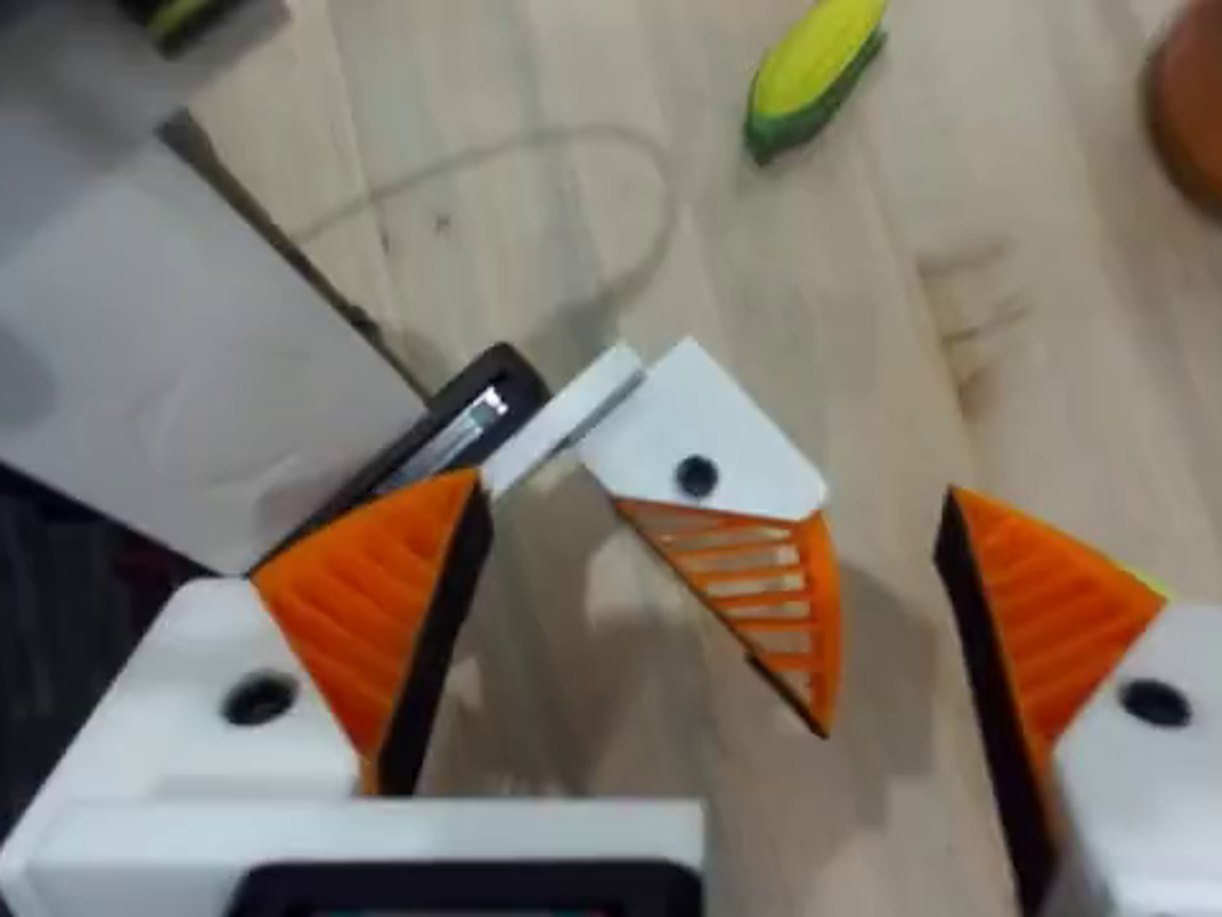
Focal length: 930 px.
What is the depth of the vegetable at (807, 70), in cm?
40.6
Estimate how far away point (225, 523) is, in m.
0.187
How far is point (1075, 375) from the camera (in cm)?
41.6
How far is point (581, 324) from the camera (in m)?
0.415
